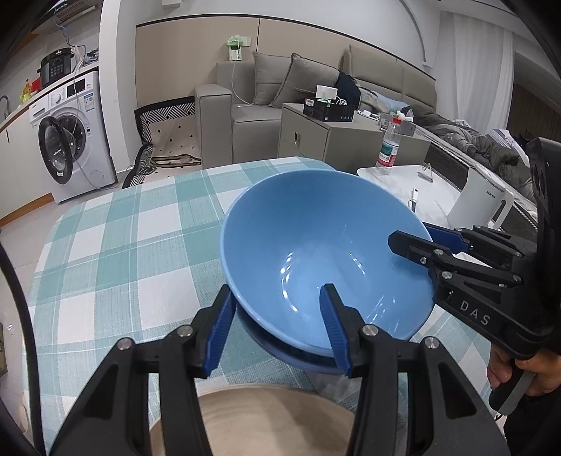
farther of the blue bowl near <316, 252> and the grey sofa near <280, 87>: grey sofa
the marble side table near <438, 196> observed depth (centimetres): 68.7
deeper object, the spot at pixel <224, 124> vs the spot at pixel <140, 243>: spot at pixel <224, 124>
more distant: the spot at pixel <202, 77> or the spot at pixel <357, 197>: spot at pixel <202, 77>
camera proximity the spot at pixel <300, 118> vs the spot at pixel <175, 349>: spot at pixel <175, 349>
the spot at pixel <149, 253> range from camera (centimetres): 26.8
